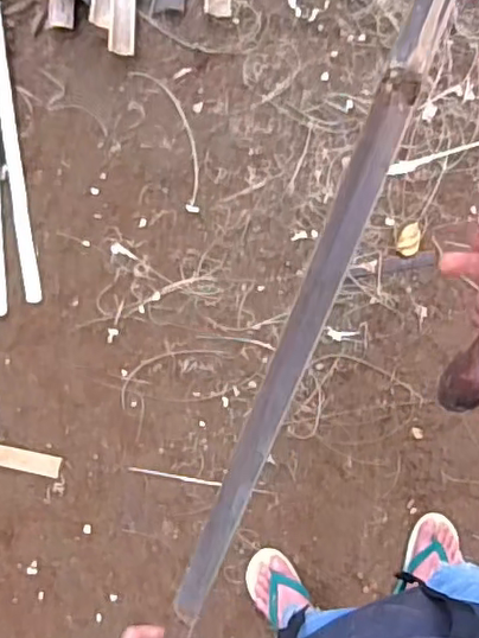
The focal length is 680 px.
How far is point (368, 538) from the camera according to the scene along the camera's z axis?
139.1 cm

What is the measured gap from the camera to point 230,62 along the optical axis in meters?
1.75

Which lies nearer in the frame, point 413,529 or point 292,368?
point 292,368

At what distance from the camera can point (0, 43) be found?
181.5 centimetres

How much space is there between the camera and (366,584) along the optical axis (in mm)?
1359

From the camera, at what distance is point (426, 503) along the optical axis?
1.40 m

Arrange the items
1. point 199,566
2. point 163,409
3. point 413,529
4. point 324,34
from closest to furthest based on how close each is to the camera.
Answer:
point 199,566
point 413,529
point 163,409
point 324,34

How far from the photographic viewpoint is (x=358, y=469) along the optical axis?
1.44 meters

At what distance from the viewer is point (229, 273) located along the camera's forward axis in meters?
1.59

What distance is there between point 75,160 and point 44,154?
0.239 ft

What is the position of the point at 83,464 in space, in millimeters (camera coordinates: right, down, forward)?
(-347, 328, 1508)

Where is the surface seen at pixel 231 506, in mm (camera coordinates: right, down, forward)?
(-6, 148, 521)

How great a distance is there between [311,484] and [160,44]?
3.665 ft

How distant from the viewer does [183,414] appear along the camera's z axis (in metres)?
1.53

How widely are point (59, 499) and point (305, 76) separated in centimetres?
113.7

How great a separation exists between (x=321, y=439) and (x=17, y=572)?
28.93 inches

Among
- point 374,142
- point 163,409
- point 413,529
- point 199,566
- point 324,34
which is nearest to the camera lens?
point 374,142

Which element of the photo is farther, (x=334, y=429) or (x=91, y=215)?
(x=91, y=215)

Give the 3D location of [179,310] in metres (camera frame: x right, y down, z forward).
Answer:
(-0.135, -0.014, 1.588)

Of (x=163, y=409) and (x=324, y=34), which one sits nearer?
(x=163, y=409)

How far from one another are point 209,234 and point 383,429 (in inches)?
23.69

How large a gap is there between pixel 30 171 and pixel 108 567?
94.6 cm

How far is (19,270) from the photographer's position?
1651 mm
